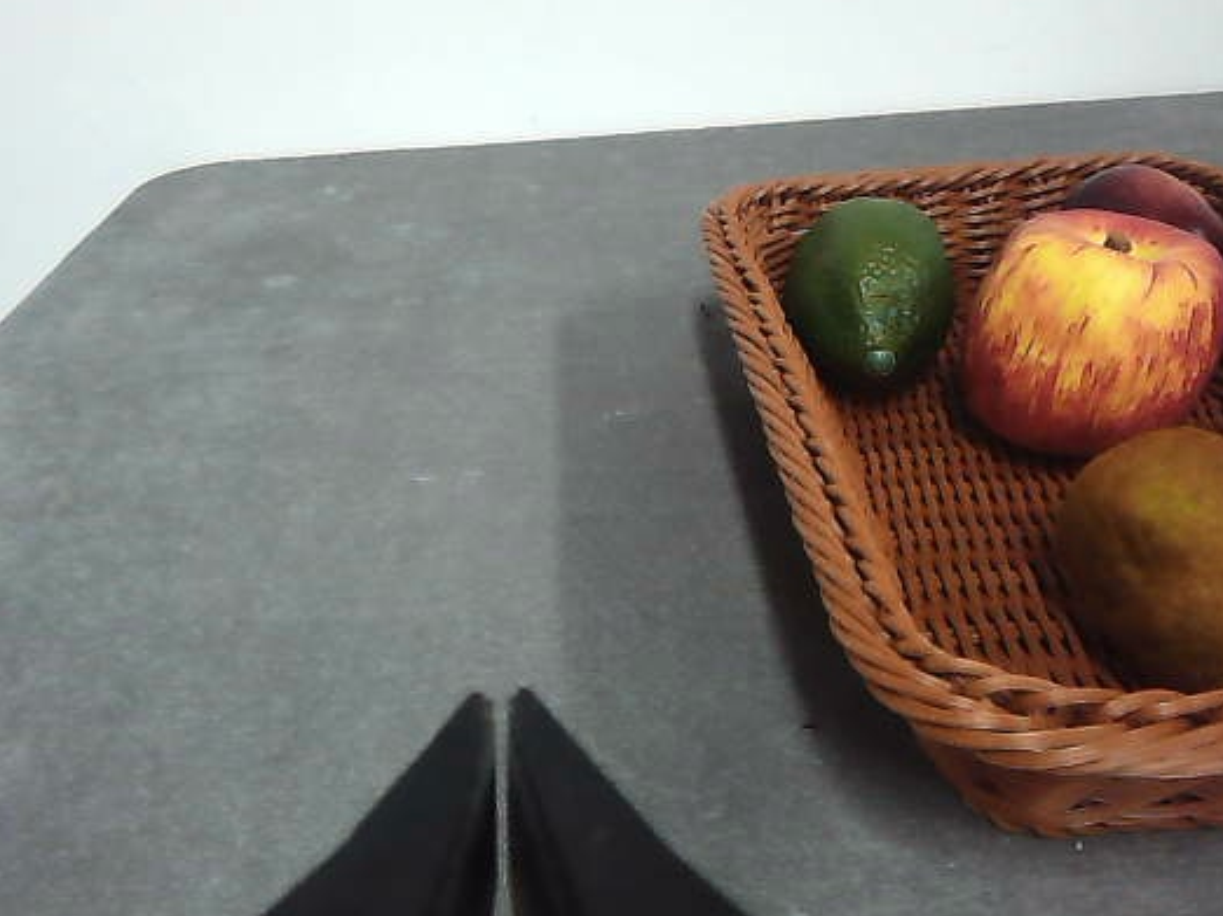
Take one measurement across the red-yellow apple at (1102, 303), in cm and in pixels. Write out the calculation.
Real size ~ 7.3 cm
Edges: (1065, 452), (1124, 216)
Size in the image = sqrt((1124 - 1065)**2 + (452 - 216)**2) = 243 px
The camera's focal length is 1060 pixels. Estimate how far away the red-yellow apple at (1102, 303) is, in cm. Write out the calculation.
Depth = focal length * real size / size in the image = 1060 * 7.3 / 243 = 31.8 cm
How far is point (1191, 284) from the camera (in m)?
0.294
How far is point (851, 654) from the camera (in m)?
0.210
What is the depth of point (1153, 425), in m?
0.306
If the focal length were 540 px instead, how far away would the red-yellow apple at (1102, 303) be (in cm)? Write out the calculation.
Depth = focal length * real size / size in the image = 540 * 7.3 / 243 = 16.2 cm
